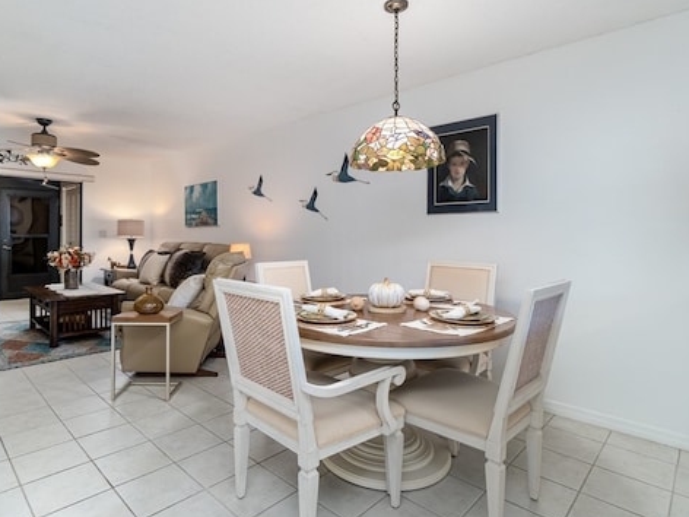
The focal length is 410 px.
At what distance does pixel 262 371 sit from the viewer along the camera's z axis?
1.62 m

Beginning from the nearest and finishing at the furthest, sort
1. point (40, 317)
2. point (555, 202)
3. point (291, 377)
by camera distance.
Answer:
point (291, 377)
point (555, 202)
point (40, 317)

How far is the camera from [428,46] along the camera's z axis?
2623 millimetres

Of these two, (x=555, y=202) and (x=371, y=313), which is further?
(x=555, y=202)

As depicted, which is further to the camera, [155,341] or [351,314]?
[155,341]

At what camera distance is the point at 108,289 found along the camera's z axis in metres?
4.35

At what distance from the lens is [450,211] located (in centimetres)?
321

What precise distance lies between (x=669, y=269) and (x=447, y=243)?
134cm

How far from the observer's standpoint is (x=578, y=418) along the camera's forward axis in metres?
2.74

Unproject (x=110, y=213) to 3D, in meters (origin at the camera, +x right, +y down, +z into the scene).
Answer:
(-3.90, -0.74, 6.45)

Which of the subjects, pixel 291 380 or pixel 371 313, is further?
pixel 371 313

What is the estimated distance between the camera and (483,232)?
3058 mm

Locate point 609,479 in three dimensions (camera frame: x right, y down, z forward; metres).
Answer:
(1.27, 1.06, 2.10)

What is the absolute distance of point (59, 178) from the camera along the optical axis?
5.88 metres

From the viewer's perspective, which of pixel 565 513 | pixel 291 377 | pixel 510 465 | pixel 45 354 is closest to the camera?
pixel 291 377

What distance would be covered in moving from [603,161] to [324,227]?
2417 millimetres

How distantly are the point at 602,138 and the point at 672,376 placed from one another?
4.67 feet

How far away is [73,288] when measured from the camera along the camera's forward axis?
4312mm

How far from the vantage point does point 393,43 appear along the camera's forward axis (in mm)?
2586

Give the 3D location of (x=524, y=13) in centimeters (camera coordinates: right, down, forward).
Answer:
(100, -137, 227)

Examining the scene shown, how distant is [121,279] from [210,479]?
14.6 feet

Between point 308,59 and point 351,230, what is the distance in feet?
5.33

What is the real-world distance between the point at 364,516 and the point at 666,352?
194 centimetres
